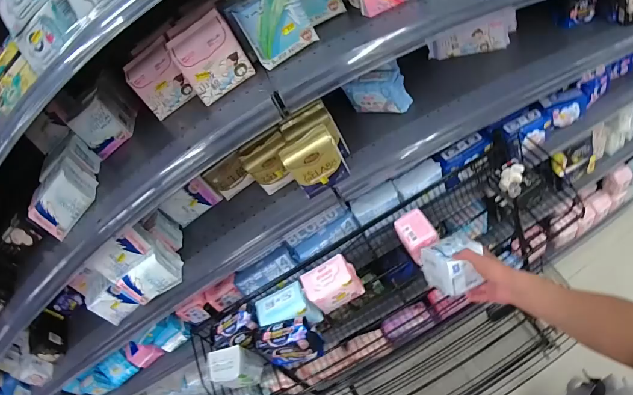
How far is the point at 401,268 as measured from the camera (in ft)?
3.383

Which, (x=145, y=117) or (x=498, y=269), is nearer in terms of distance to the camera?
(x=498, y=269)

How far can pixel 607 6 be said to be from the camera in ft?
2.159

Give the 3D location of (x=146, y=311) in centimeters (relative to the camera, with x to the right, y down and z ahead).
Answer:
(-41.1, 25.0, 77.2)

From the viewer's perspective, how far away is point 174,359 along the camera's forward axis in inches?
39.51

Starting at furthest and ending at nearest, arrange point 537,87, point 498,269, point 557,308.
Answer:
1. point 537,87
2. point 498,269
3. point 557,308

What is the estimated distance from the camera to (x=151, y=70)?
56.6 cm

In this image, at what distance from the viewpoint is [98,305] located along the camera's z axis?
0.696 m

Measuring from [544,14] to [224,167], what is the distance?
33.50 inches

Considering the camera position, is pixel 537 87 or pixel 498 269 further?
pixel 537 87

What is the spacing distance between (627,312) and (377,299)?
851 millimetres

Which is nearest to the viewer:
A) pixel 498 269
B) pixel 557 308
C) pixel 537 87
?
pixel 557 308

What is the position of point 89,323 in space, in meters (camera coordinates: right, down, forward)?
(-0.562, 0.274, 0.725)

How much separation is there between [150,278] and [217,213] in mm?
209

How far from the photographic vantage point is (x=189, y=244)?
784 mm

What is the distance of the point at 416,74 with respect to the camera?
827mm

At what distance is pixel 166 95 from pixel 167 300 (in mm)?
444

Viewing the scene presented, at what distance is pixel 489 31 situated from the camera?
0.718 metres

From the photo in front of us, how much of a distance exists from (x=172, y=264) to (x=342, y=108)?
0.490m

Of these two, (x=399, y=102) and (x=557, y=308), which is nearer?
(x=557, y=308)

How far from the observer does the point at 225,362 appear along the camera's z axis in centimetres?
74.3

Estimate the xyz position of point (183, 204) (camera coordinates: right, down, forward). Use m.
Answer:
(-0.294, 0.011, 0.774)

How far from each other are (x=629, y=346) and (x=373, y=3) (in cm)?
61.6
